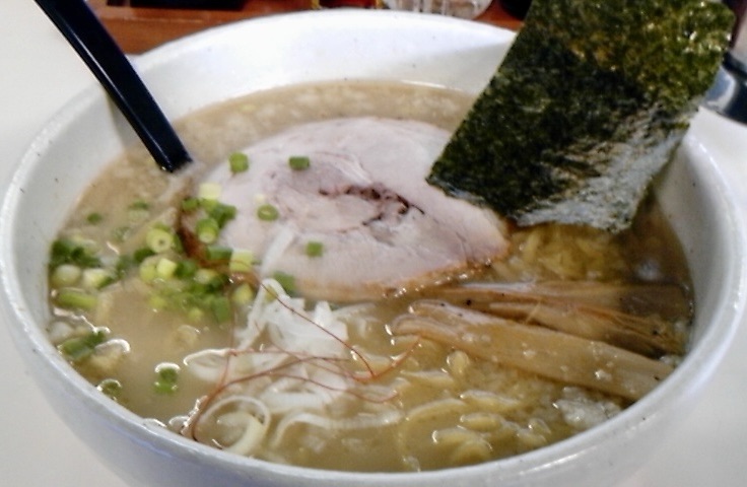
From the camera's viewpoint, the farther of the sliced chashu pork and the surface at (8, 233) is the sliced chashu pork.
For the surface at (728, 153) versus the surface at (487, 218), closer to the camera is the surface at (487, 218).
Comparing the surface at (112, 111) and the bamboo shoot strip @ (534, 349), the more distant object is the surface at (112, 111).
